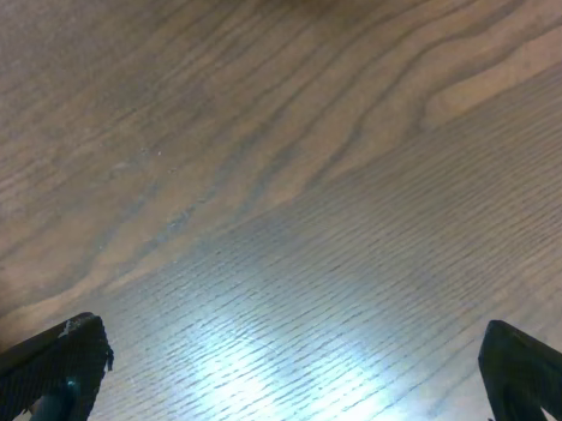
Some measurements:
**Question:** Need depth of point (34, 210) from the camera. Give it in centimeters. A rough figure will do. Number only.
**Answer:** 24

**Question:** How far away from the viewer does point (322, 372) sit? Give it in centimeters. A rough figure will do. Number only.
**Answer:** 26

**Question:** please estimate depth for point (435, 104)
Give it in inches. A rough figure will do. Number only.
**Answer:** 9

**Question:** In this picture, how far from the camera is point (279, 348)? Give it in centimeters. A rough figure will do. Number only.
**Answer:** 26

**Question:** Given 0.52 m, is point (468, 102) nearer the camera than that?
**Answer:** yep

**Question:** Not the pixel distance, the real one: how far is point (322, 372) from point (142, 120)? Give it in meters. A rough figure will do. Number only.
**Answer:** 0.20

